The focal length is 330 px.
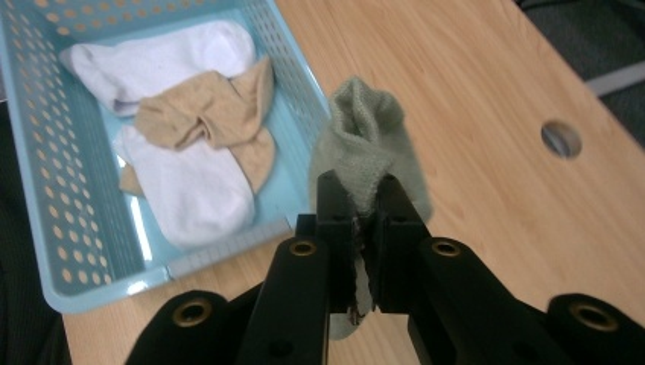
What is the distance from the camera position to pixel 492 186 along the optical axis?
0.34 meters

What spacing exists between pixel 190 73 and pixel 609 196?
0.47 meters

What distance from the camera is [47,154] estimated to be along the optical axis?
24.0 centimetres

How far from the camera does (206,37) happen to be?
1.177 feet

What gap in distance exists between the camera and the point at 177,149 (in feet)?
0.94

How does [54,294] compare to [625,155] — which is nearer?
[54,294]

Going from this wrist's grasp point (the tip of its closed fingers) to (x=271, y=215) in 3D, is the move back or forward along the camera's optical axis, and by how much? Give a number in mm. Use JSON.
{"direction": "forward", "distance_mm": 188}

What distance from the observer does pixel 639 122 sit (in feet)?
3.51

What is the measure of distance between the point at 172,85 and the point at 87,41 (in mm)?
108

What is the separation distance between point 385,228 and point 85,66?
14.23 inches

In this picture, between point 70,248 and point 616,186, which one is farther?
point 616,186

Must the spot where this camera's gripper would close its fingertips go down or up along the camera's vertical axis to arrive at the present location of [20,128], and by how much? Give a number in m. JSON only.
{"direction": "up", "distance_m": 0.043}

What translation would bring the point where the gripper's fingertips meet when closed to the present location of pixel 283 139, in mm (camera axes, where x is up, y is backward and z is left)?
(49, -218, 47)

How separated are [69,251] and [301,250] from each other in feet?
0.71

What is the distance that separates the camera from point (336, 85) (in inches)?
14.35

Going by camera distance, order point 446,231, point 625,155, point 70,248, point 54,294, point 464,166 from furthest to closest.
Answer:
point 625,155
point 464,166
point 446,231
point 70,248
point 54,294

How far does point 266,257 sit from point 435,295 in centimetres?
24.1

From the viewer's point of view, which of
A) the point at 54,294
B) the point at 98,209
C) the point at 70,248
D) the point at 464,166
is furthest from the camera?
the point at 464,166

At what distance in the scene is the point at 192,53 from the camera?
34.9 centimetres

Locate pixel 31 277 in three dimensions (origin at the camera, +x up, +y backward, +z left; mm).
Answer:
(-81, -277, 246)

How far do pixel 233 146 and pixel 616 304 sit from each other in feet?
1.29

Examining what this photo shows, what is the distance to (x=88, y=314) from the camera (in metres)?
0.26

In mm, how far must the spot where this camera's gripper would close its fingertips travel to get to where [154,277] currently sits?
149

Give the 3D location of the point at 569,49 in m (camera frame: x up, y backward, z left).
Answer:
(0.478, -1.180, -0.891)

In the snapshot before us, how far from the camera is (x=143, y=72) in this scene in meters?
0.33

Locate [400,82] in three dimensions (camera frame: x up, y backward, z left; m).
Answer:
(0.113, -0.377, -0.090)
